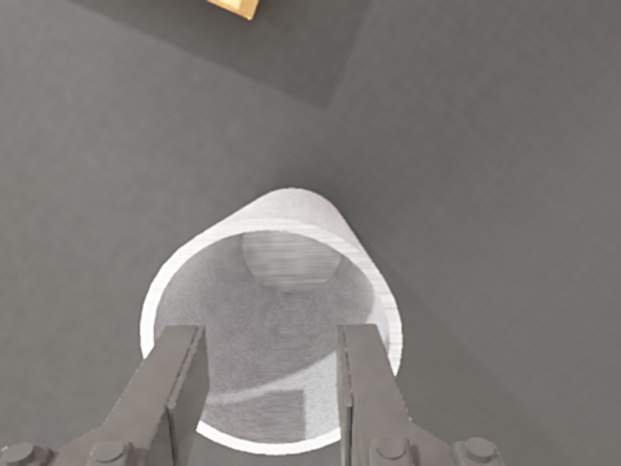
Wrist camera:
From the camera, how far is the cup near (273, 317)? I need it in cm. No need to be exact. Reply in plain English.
Maybe 20 cm.
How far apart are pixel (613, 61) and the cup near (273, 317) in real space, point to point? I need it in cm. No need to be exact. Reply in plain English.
Estimated: 16 cm.
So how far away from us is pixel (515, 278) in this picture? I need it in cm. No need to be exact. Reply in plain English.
Looks like 22 cm.
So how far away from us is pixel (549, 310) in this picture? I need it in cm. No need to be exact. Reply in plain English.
The camera is 22 cm from pixel (549, 310).
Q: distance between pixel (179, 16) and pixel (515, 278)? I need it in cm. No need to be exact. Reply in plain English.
Around 17 cm.
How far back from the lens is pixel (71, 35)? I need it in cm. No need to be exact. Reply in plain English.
Maybe 20 cm.
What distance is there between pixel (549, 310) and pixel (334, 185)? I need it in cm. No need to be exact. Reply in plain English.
11 cm or so.
